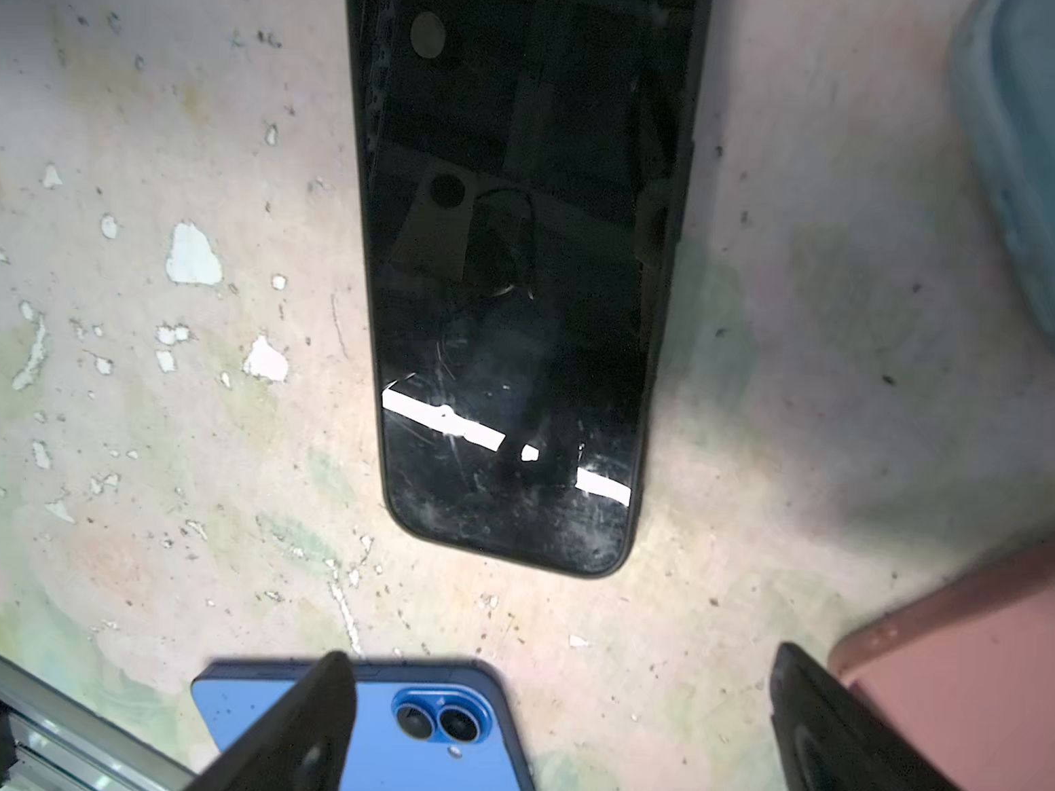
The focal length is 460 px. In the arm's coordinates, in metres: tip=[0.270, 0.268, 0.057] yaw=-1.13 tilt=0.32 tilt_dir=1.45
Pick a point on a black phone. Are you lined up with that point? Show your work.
Black phone: pixel (512, 279)
Going straight down, the gripper lands at: (588, 554)
Error right in the image ≈ -0.020 m
Error up in the image ≈ 0.071 m
Image right, in the arm's axes = (cos(yaw), sin(yaw)) = (cos(-1.13), sin(-1.13)) = (0.427, -0.904)
Image up, in the arm's axes = (-sin(yaw), cos(yaw)) = (0.904, 0.427)
Move = error right × image right + error up × image up = -0.020 × (0.427, -0.904) + 0.071 × (0.904, 0.427) = (0.056, 0.048) m
Goal = tip + move = (0.270, 0.268) + (0.056, 0.048) = (0.326, 0.316) m
Length of the move = √(0.056² + 0.048²) = 0.074 m
Lined up (within 0.02 m)? 0.074 ≥ 0.02, so no
